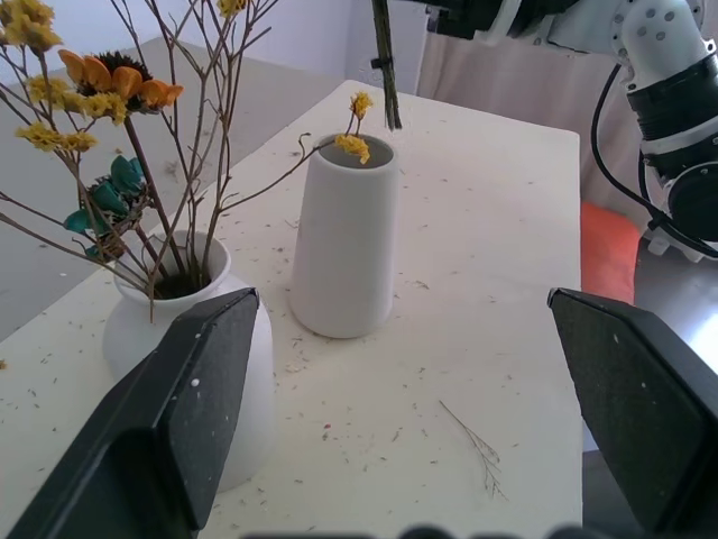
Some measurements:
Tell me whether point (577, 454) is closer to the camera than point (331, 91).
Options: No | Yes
Yes

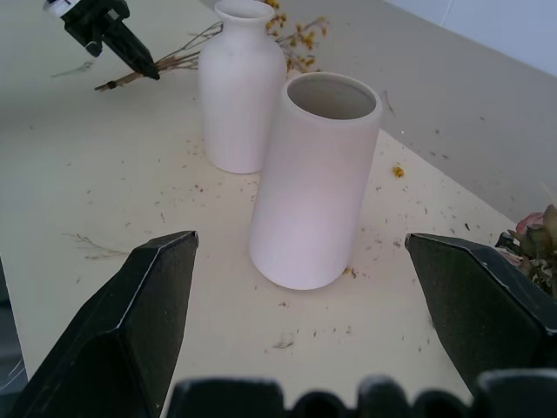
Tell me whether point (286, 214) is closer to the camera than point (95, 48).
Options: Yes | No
Yes

